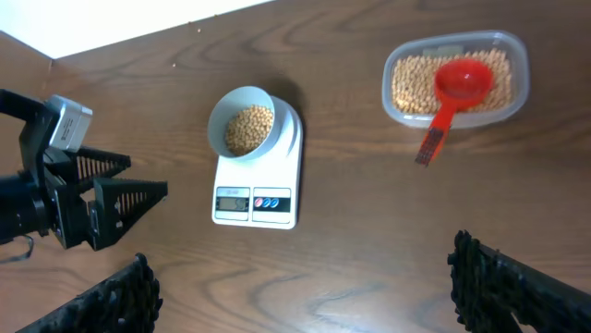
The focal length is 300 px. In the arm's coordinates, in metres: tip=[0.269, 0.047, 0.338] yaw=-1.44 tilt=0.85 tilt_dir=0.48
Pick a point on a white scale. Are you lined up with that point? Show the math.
White scale: at (257, 183)
Going straight down, the gripper lands at: (386, 276)
Gap right in the image ≈ -0.188 m
Gap up in the image ≈ 0.141 m
Image right, in the arm's axes = (cos(yaw), sin(yaw)) = (cos(-1.44), sin(-1.44)) = (0.130, -0.991)
Image up, in the arm's axes = (-sin(yaw), cos(yaw)) = (0.991, 0.130)
Move = gap right × image right + gap up × image up = -0.188 × (0.130, -0.991) + 0.141 × (0.991, 0.130) = (0.115, 0.205) m
New position = tip + move = (0.269, 0.047) + (0.115, 0.205) = (0.384, 0.252) m
Distance to move = √(0.115² + 0.205²) = 0.235 m
Lined up (within 0.02 m)? 0.235 ≥ 0.02, so no
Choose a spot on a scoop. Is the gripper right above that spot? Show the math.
Scoop: at (464, 75)
Going straight down, the gripper lands at: (386, 276)
Gap right in the image ≈ 0.125 m
Gap up in the image ≈ 0.238 m
Image right, in the arm's axes = (cos(yaw), sin(yaw)) = (cos(-1.44), sin(-1.44)) = (0.130, -0.991)
Image up, in the arm's axes = (-sin(yaw), cos(yaw)) = (0.991, 0.130)
Move = gap right × image right + gap up × image up = 0.125 × (0.130, -0.991) + 0.238 × (0.991, 0.130) = (0.252, -0.093) m
New position = tip + move = (0.269, 0.047) + (0.252, -0.093) = (0.521, -0.046) m
Distance to move = √(0.252² + (-0.093)²) = 0.269 m
Lined up (within 0.02 m)? 0.269 ≥ 0.02, so no
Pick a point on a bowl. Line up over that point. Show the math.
Bowl: at (247, 96)
Going straight down, the gripper lands at: (386, 276)
Gap right in the image ≈ -0.186 m
Gap up in the image ≈ 0.272 m
Image right, in the arm's axes = (cos(yaw), sin(yaw)) = (cos(-1.44), sin(-1.44)) = (0.130, -0.991)
Image up, in the arm's axes = (-sin(yaw), cos(yaw)) = (0.991, 0.130)
Move = gap right × image right + gap up × image up = -0.186 × (0.130, -0.991) + 0.272 × (0.991, 0.130) = (0.245, 0.220) m
New position = tip + move = (0.269, 0.047) + (0.245, 0.220) = (0.514, 0.267) m
Distance to move = √(0.245² + 0.220²) = 0.329 m
Lined up already (within 0.02 m)? 0.329 ≥ 0.02, so no
